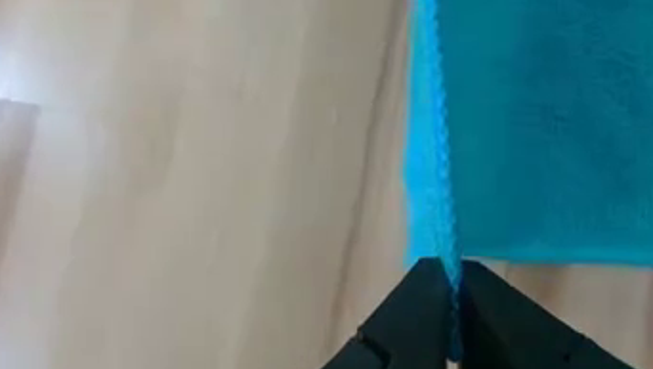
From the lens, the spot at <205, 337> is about 23.2 centimeters away.
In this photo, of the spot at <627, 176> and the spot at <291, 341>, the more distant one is the spot at <291, 341>.
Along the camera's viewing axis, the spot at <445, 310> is 8.3 centimeters out.
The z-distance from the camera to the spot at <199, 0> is 25.1 centimeters.
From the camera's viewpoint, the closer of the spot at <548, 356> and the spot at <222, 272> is the spot at <548, 356>.
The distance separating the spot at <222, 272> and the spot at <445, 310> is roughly 16.0 centimeters.
